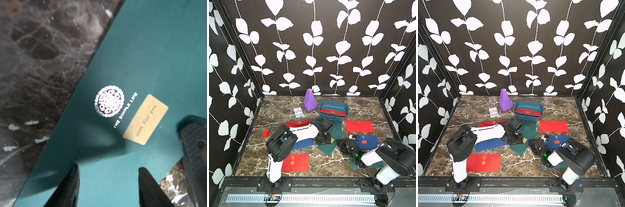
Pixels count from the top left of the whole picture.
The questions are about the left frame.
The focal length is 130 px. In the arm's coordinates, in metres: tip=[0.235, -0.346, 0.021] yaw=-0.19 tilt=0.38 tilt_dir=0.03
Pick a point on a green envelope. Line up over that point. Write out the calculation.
Green envelope: at (163, 58)
Going straight down, the gripper lands at: (102, 164)
Gap right in the image ≈ 0.044 m
Gap up in the image ≈ 0.075 m
Image right, in the arm's axes = (cos(yaw), sin(yaw)) = (cos(-0.19), sin(-0.19)) = (0.982, -0.189)
Image up, in the arm's axes = (-sin(yaw), cos(yaw)) = (0.189, 0.982)
Move = gap right · image right + gap up · image up = 0.044 · (0.982, -0.189) + 0.075 · (0.189, 0.982) = (0.057, 0.065) m
Goal = tip + move = (0.235, -0.346) + (0.057, 0.065) = (0.292, -0.281) m
Length of the move = √(0.057² + 0.065²) = 0.086 m
Lined up before the move (within 0.02 m)? 0.086 ≥ 0.02, so no
